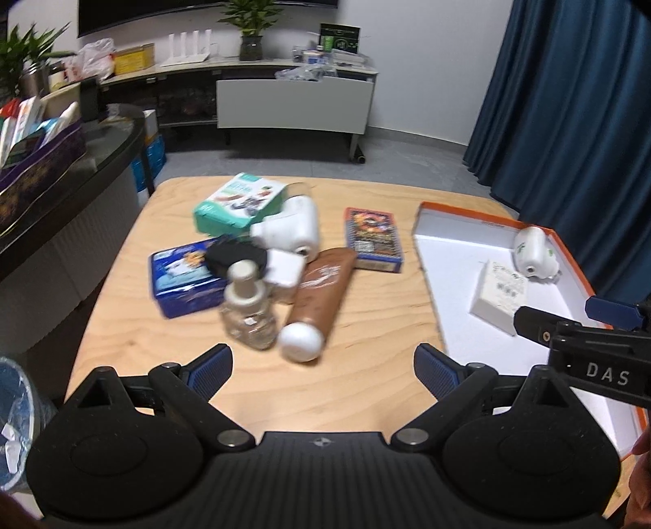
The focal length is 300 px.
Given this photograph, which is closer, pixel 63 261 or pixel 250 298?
pixel 250 298

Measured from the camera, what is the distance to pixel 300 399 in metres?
0.217

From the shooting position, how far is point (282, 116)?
3.560 ft

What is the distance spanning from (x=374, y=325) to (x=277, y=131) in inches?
61.06

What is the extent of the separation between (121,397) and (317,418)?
0.165m

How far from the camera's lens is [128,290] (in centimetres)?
26.2

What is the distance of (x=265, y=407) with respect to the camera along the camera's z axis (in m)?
0.209

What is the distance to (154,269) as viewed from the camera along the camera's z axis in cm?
24.3

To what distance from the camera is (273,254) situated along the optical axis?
279 mm

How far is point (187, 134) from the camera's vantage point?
54.24 inches

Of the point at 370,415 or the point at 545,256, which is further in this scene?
the point at 545,256

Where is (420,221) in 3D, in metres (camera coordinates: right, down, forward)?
(0.118, -0.069, 0.357)

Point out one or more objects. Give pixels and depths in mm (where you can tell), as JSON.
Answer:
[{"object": "wooden tabletop", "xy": [386, 309], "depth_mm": 288}, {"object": "brown tube", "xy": [321, 288], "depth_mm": 256}, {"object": "clear bottle", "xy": [246, 309]}, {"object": "blue tin", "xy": [182, 281], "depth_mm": 238}, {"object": "green box", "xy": [240, 204], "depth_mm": 324}]

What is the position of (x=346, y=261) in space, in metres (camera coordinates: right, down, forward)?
(0.021, -0.016, 0.288)

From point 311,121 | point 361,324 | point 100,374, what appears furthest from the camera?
point 311,121

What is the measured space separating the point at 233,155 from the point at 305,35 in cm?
74.9

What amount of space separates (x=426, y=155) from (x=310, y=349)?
1703 mm

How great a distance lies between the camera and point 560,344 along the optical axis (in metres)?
0.107
